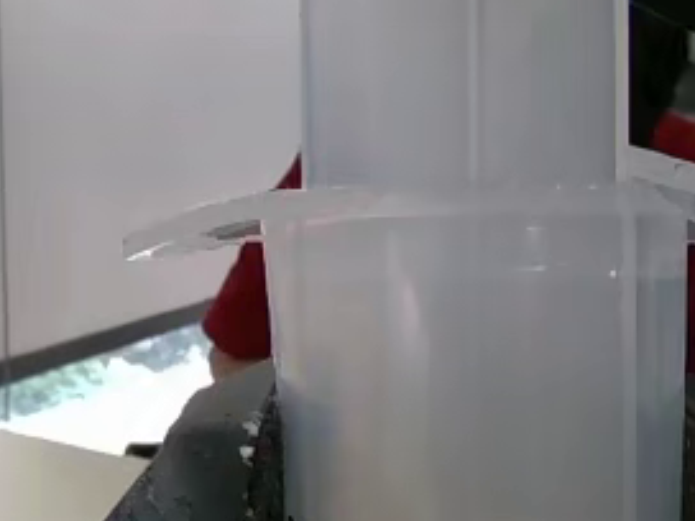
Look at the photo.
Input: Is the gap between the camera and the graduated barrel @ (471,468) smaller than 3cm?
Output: No.
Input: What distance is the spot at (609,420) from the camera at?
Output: 8cm.
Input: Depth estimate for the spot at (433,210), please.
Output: 8cm.
